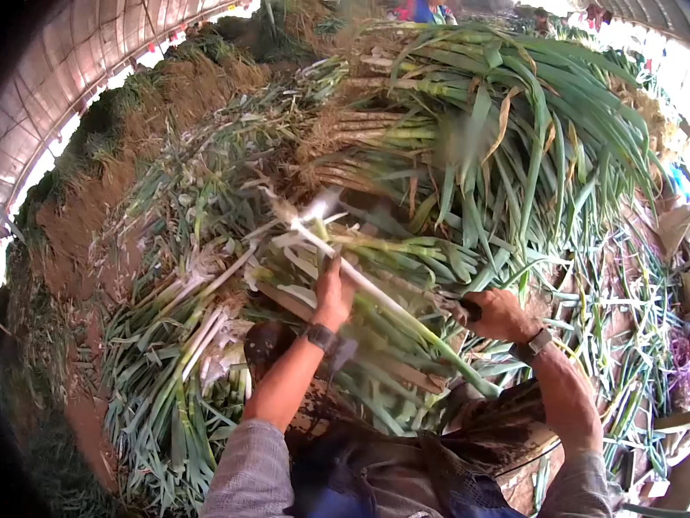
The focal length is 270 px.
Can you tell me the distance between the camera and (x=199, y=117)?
1807mm

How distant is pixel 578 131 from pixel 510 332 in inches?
20.33

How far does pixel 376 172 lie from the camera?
2.359 feet

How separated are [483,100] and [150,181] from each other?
7.068 feet

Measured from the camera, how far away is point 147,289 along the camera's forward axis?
115.3 centimetres

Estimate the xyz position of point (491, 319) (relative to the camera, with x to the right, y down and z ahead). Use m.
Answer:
(0.240, 0.101, 0.381)

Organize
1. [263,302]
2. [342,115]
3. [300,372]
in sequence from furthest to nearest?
[263,302]
[342,115]
[300,372]

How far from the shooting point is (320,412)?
442 mm

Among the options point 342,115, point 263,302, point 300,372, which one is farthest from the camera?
point 263,302

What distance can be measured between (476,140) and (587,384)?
49.6 cm

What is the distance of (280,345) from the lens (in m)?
0.468

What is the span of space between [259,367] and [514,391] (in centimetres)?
50.4

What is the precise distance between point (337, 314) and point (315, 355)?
85 millimetres

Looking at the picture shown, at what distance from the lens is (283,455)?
0.272 metres

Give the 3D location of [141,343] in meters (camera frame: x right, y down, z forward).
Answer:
(-0.781, 0.309, 0.743)

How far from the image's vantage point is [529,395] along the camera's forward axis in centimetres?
33.3

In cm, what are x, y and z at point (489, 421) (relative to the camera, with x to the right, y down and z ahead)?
(25.3, 29.6, 36.0)

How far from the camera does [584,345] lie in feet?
2.229

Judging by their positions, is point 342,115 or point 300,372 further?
point 342,115

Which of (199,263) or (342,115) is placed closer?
(342,115)

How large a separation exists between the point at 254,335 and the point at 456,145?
588 mm

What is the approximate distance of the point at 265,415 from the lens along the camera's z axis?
33.9cm
